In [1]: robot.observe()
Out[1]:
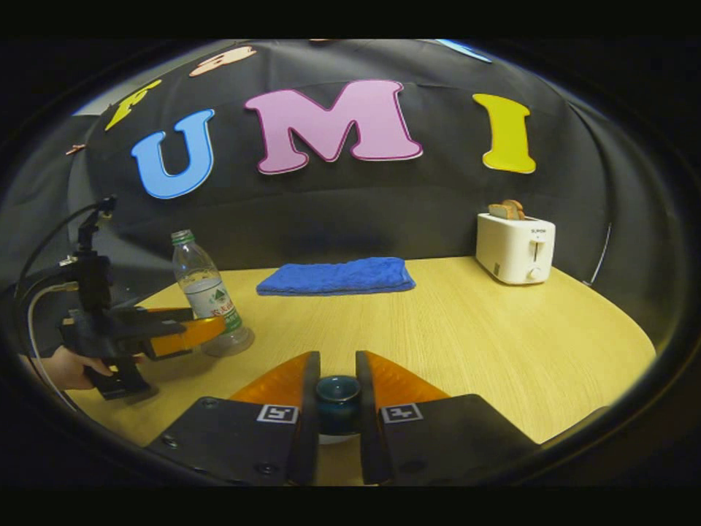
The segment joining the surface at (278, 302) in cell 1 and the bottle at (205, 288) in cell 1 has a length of 0.22 m.
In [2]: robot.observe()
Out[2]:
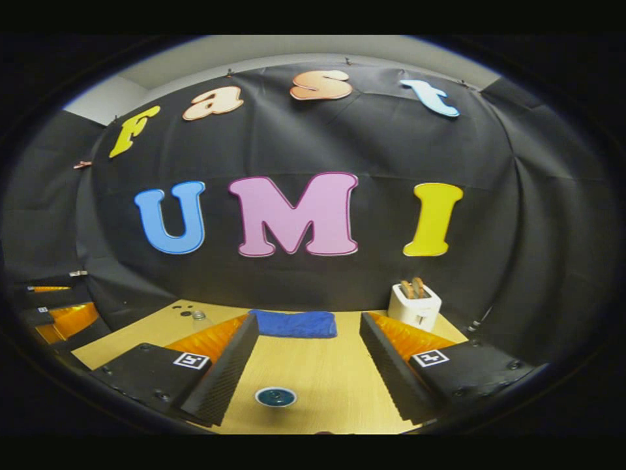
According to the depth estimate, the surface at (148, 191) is 0.65 m from the camera.
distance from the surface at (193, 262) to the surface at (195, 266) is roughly 0.02 m
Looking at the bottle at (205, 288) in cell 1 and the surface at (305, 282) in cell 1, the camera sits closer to the bottle at (205, 288) in cell 1.
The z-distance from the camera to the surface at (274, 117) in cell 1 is 0.46 m.
